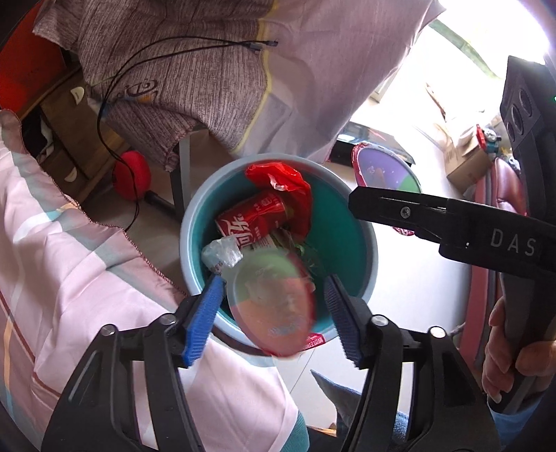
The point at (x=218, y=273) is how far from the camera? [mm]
About 249mm.
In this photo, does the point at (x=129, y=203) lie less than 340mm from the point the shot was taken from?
Nope.
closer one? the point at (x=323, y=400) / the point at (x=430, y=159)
The point at (x=323, y=400).
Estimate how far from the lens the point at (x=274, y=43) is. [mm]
About 303mm.
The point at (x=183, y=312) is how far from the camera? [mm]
About 80mm.
